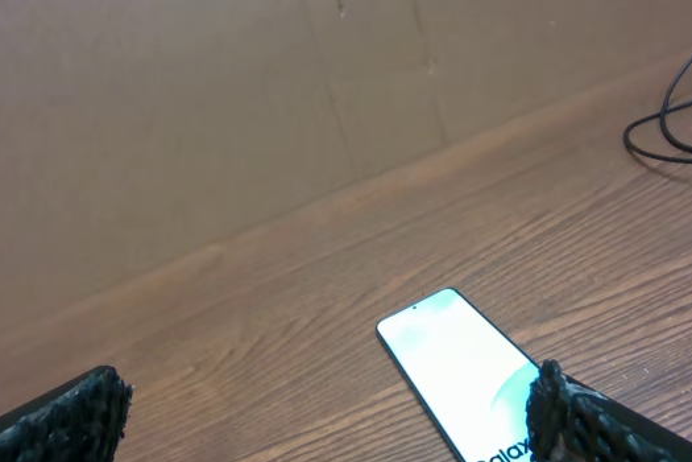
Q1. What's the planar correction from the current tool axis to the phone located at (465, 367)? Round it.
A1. The gripper should go 0.09 metres to the right and 0.13 metres down.

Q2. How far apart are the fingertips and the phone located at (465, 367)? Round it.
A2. About 0.22 metres straight-line.

